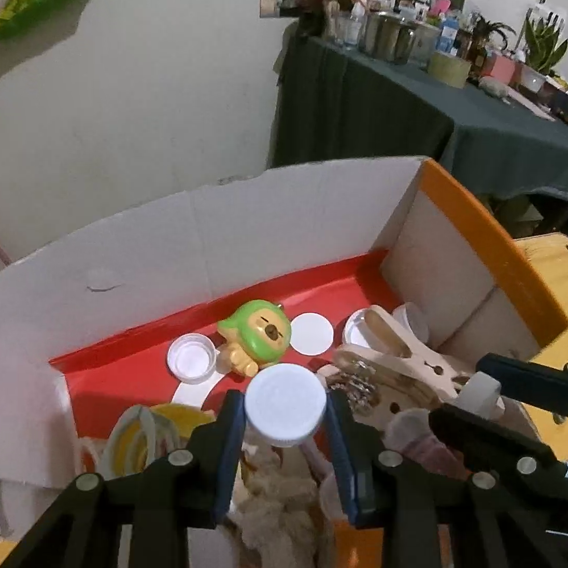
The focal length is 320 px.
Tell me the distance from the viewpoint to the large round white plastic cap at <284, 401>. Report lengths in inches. Its depth is about 4.4 in.
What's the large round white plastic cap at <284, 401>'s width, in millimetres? It measures about 30 mm.
